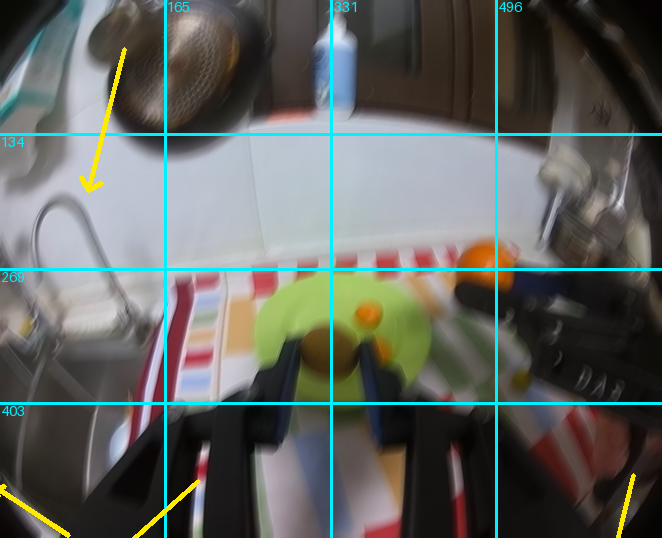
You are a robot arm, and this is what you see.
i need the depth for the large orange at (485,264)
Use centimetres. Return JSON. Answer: {"result_cm": 11.9}
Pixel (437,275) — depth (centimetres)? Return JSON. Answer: {"result_cm": 41.6}
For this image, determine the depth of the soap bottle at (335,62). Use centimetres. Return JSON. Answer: {"result_cm": 24.5}
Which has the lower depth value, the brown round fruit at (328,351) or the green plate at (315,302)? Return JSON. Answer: {"result": "brown round fruit"}
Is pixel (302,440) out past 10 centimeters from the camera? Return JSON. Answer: {"result": true}
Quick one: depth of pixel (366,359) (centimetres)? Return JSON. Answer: {"result_cm": 10.7}
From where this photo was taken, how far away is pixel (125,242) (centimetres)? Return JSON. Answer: {"result_cm": 31.7}
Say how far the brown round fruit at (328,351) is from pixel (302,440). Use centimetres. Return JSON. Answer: {"result_cm": 16.1}
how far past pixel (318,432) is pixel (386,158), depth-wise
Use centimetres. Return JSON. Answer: {"result_cm": 12.7}
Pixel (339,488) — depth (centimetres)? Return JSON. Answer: {"result_cm": 17.1}
